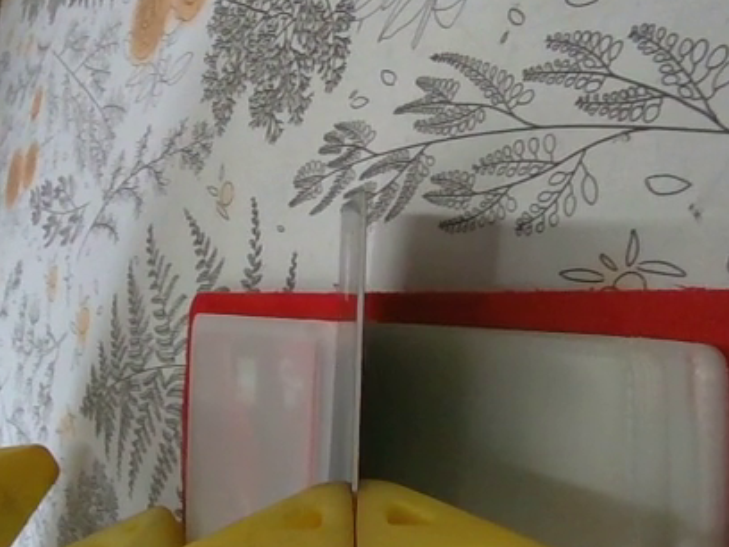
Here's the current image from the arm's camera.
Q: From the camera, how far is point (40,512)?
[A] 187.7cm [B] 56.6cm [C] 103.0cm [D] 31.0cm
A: [D] 31.0cm
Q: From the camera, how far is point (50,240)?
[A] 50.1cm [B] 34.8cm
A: [B] 34.8cm
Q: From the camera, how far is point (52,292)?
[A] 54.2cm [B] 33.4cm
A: [B] 33.4cm
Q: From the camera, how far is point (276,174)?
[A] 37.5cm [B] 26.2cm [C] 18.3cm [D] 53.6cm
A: [C] 18.3cm
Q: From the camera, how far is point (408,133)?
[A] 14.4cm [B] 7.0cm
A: [A] 14.4cm
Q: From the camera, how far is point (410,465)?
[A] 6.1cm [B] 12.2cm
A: [B] 12.2cm
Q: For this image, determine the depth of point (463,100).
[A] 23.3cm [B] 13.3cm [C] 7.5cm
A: [B] 13.3cm
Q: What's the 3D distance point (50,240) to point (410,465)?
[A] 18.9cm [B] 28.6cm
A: [B] 28.6cm
